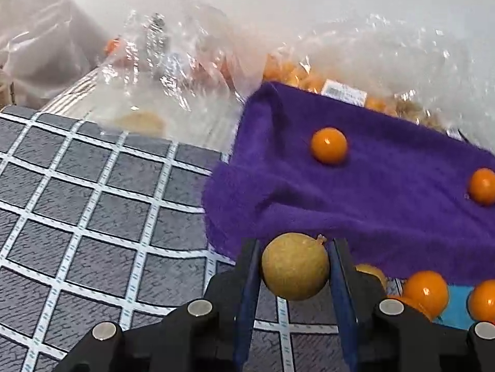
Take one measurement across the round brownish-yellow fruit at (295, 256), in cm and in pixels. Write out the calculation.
Real span: about 2.4 cm
Edges: (295, 232), (295, 301)
Apparent span = 301 - 232 = 69 px
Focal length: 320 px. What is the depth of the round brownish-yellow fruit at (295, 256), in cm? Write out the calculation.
Depth = focal length * real span / apparent span = 320 * 2.4 / 69 = 11.1 cm
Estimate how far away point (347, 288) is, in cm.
8.8
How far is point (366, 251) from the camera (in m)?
0.19
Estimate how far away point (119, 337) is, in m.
0.06
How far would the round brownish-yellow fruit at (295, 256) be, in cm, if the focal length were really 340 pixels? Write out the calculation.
Depth = focal length * real span / apparent span = 340 * 2.4 / 69 = 11.8 cm
